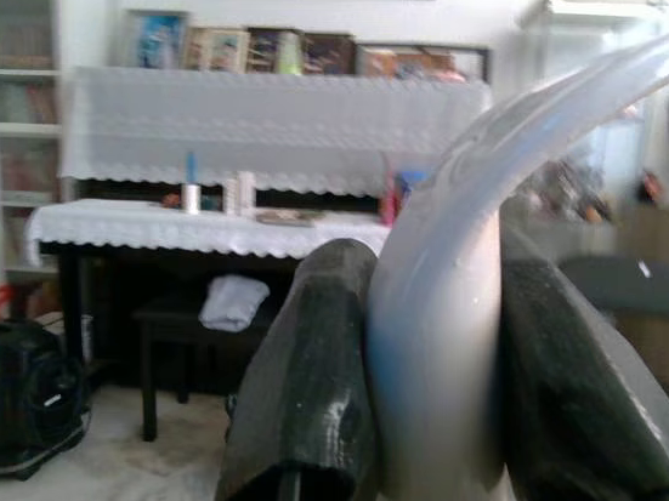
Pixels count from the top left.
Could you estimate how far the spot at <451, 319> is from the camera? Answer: 63 mm.
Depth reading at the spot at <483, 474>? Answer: 69 mm.
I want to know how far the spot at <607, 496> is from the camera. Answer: 82 mm.
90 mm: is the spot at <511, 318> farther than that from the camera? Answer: No.
